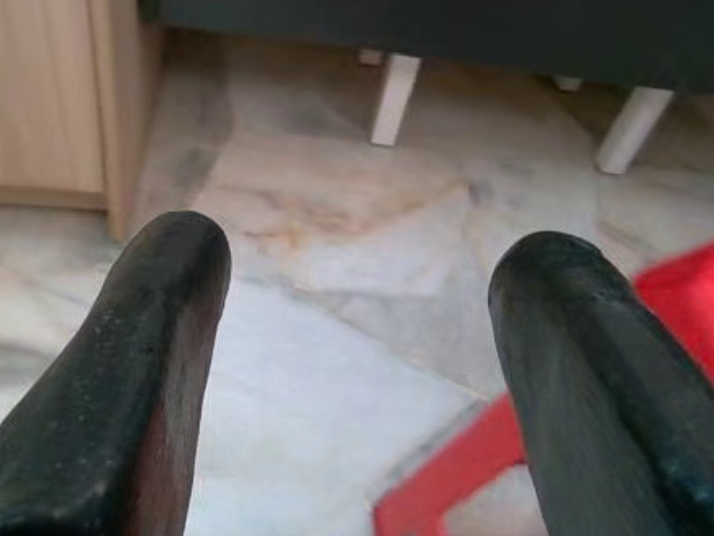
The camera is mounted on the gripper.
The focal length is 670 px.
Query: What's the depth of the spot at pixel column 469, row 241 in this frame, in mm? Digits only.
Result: 960
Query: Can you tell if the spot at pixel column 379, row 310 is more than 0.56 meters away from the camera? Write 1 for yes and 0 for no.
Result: 1
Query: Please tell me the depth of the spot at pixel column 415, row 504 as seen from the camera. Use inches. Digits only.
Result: 23.4
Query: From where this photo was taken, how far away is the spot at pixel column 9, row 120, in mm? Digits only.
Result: 663
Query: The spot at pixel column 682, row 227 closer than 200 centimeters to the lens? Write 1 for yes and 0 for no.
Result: 1
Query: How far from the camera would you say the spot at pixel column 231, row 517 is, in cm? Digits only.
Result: 63.6
